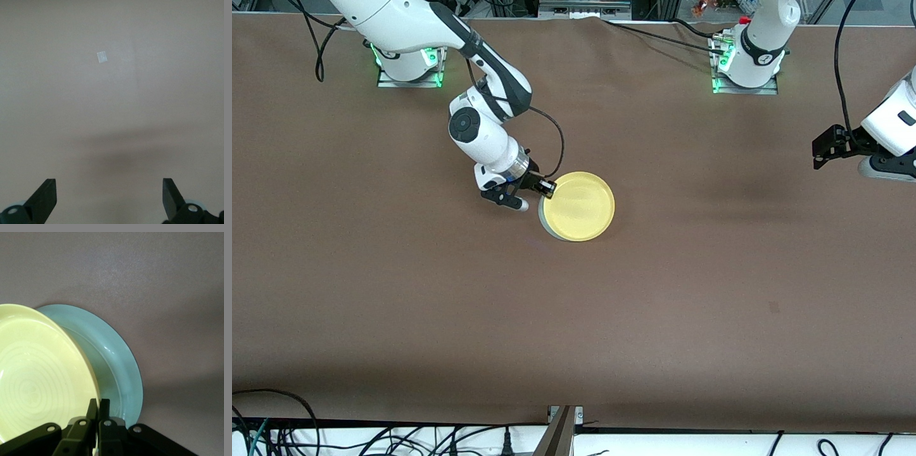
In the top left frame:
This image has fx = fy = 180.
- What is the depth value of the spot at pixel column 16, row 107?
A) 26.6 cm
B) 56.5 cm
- B
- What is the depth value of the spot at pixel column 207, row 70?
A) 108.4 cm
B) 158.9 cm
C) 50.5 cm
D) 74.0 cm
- C
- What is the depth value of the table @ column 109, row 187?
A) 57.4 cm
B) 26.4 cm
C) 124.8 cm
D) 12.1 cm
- A
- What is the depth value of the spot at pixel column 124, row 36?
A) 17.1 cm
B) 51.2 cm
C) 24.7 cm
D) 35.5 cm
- B
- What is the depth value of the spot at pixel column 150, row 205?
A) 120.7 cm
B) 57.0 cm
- B
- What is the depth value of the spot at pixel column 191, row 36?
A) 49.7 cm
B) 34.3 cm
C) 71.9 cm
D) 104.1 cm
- A
